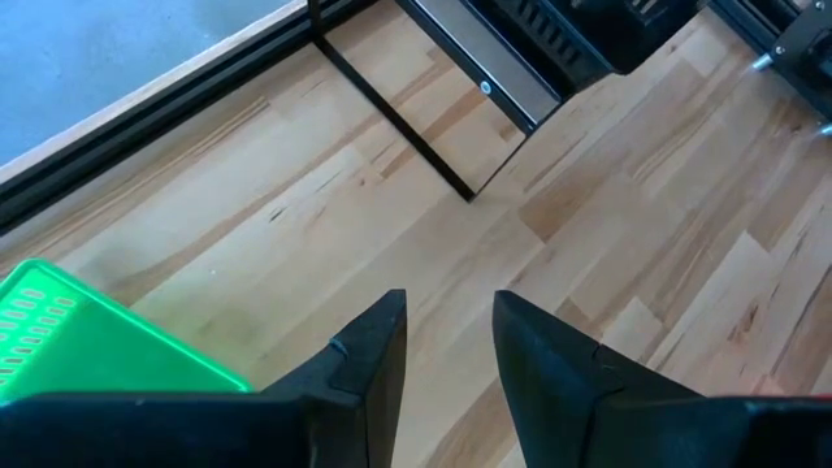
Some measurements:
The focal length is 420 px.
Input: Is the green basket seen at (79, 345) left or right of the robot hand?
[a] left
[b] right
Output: a
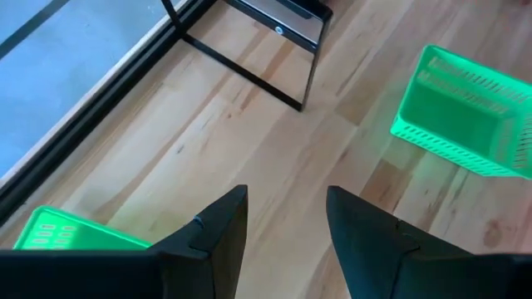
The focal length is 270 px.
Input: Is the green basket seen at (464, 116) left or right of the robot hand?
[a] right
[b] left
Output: a
